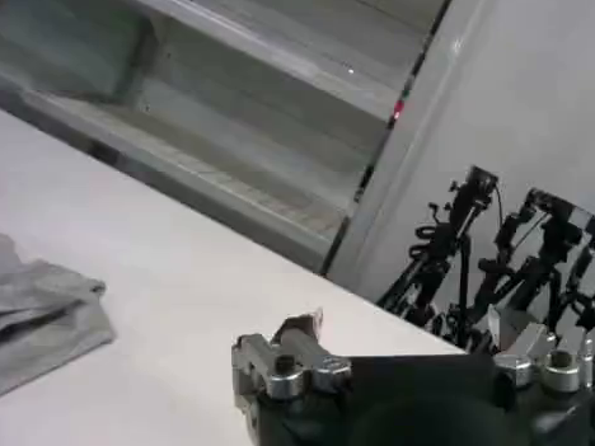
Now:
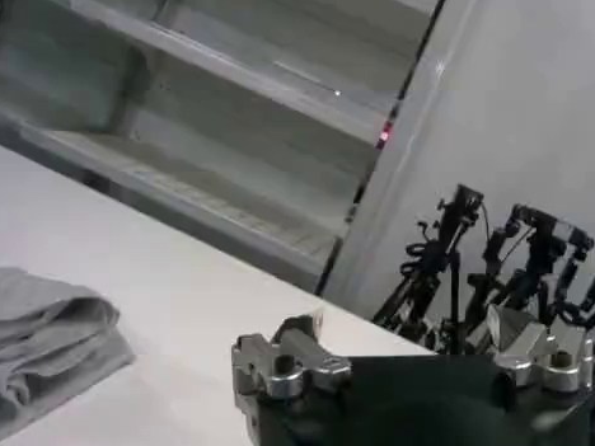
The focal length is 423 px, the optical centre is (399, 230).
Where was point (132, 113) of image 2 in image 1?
[140, 83]
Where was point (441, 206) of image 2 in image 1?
[454, 188]
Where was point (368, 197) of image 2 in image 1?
[377, 176]
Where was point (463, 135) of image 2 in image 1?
[479, 115]
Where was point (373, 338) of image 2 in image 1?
[377, 326]
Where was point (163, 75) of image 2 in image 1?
[171, 44]
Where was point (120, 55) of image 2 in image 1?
[127, 21]
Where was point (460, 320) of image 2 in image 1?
[469, 306]
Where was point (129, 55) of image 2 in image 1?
[138, 23]
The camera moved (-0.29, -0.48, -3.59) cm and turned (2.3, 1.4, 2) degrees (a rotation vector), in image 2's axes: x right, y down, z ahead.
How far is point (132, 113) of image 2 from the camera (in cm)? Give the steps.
Same point in image 1: (140, 83)
Lens distortion: small
Without the rotation = (140, 83) rotated by (-2.3, -1.4, -2) degrees = (124, 109)
Shift in x = 124 - 132 = -8 px, too small to triangulate
Depth by eye: about 144.1 cm
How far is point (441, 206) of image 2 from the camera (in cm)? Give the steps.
Same point in image 1: (454, 188)
Lens distortion: small
Without the rotation = (454, 188) rotated by (-2.3, -1.4, -2) degrees = (442, 203)
Shift in y = 203 - 206 = -3 px, too small to triangulate
Depth by eye: about 121.2 cm
